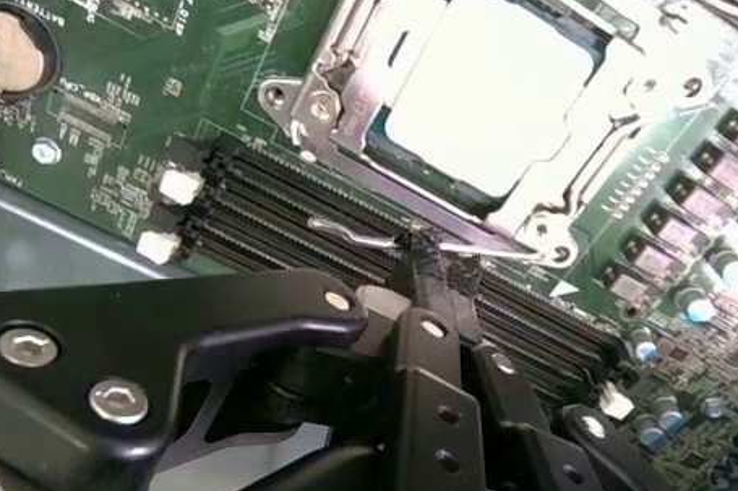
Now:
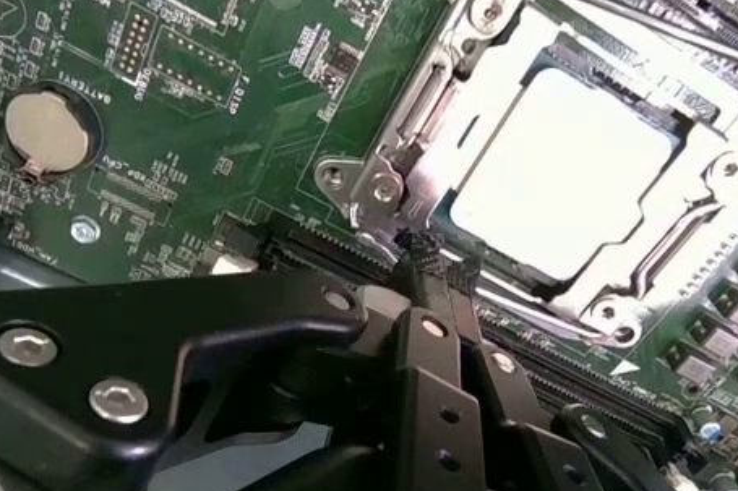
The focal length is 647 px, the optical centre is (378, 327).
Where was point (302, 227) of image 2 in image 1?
[249, 148]
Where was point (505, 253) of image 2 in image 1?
[442, 171]
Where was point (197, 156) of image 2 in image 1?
[147, 77]
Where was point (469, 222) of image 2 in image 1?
[402, 138]
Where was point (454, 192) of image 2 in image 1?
[388, 108]
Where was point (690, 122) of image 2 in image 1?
[609, 37]
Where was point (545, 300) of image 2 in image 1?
[481, 218]
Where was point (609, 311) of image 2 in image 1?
[541, 229]
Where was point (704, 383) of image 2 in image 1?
[640, 304]
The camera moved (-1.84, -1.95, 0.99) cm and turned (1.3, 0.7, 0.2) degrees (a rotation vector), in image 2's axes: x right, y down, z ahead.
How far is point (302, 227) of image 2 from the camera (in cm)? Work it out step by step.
Same point in image 1: (249, 148)
Lens distortion: small
With the camera's turn undone = (249, 148) rotated by (-1.3, -0.7, -0.2) degrees = (241, 164)
Shift in y = 164 - 227 = -63 px
Pixels from centre = 164 - 327 = -163 px
Depth = (focal length · move down - pixels from centre · move ahead) / shift = (647 · (-1.95) - (-163) · 0.99) / (-63) = (-1261.65 - (-161.37)) / (-63) = -1100.28 / (-63) = 17.5 cm
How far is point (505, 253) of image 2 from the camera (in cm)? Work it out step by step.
Same point in image 1: (442, 171)
Lens distortion: small
With the camera's turn undone = (442, 171) rotated by (-1.3, -0.7, -0.2) degrees = (433, 186)
Shift in x = 433 - 505 = -72 px
Pixels from centre = 433 - 378 = 55 px
Depth = (focal length · move right - pixels from centre · move ahead) / shift = (647 · (-1.84) - 55 · 0.99) / (-72) = (-1190.48 - 54.45) / (-72) = -1244.93 / (-72) = 17.3 cm
